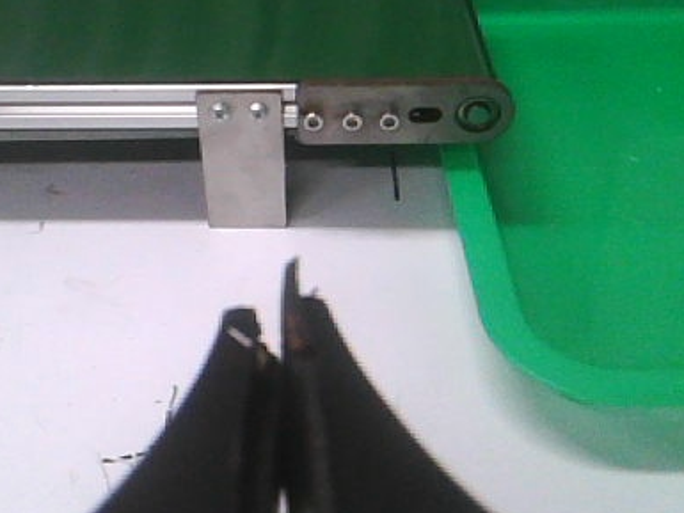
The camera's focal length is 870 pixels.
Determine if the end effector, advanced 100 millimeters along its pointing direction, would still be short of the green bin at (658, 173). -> yes
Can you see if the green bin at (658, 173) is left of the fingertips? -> no
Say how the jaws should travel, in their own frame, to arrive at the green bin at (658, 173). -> 170 millimeters to the right, 82 millimeters down, 259 millimeters forward
